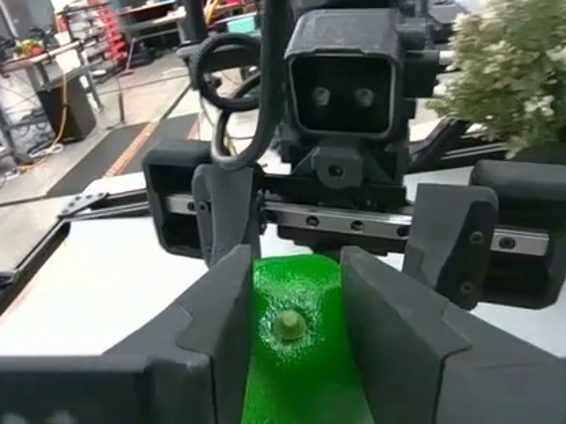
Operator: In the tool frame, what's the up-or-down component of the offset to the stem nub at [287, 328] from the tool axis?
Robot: Approximately 0.6 centimeters down.
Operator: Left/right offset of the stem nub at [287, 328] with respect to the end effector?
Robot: Should be 0.4 centimeters to the left.
